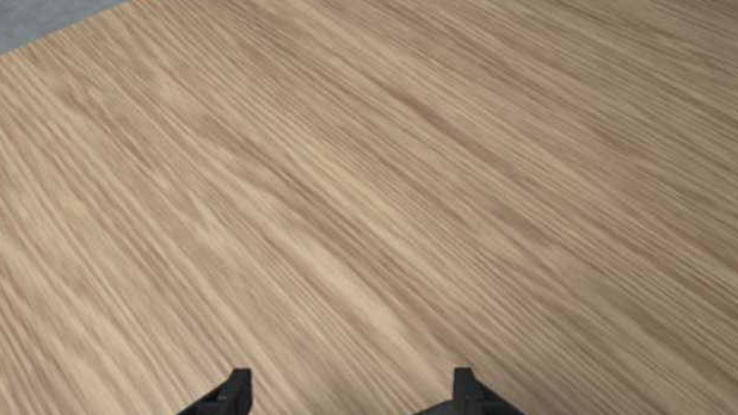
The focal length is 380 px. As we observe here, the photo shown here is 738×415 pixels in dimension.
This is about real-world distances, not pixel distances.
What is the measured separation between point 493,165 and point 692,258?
122 mm

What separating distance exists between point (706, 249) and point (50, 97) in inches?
17.15

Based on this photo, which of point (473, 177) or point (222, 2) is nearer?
point (473, 177)

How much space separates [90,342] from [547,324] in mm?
229

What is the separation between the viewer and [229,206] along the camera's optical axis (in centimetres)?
23.0

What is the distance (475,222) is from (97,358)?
209mm

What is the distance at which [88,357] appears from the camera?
0.186 metres

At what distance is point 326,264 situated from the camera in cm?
21.3

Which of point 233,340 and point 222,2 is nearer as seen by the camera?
point 233,340

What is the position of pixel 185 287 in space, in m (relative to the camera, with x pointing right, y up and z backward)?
(-0.097, -0.043, -0.204)

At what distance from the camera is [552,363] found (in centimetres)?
18.9

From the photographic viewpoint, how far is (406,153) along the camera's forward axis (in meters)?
0.253

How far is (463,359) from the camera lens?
0.189 metres

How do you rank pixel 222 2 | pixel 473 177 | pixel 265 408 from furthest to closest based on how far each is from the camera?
pixel 222 2
pixel 473 177
pixel 265 408

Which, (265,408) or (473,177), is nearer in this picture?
(265,408)

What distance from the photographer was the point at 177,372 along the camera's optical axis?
0.601 ft

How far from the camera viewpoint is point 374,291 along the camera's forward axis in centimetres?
20.5

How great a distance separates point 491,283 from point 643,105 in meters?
0.192

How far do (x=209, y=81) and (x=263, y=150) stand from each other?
0.263 ft

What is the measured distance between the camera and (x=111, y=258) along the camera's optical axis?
0.212 m

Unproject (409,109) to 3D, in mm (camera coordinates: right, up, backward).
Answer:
(29, 70, -274)

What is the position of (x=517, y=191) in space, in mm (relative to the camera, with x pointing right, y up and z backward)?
(93, 10, -240)

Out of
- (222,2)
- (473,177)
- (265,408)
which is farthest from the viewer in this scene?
(222,2)
